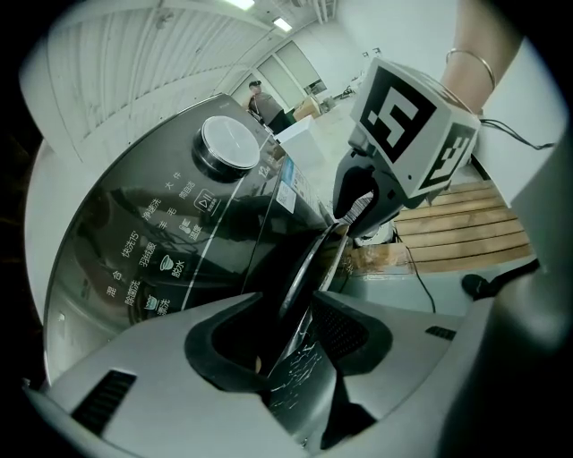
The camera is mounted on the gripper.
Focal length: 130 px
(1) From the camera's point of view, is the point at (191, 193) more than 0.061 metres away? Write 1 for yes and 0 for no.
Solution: 1
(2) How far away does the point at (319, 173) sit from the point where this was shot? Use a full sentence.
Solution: The point at (319, 173) appears at a camera distance of 2.02 metres.
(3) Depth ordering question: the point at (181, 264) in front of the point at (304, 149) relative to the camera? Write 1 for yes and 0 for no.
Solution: 1
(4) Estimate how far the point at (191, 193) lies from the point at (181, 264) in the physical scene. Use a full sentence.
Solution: A string stretched from the point at (181, 264) to the point at (191, 193) would measure 0.05 metres.
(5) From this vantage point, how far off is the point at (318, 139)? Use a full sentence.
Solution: Seen from the camera, the point at (318, 139) lies at a depth of 2.00 metres.
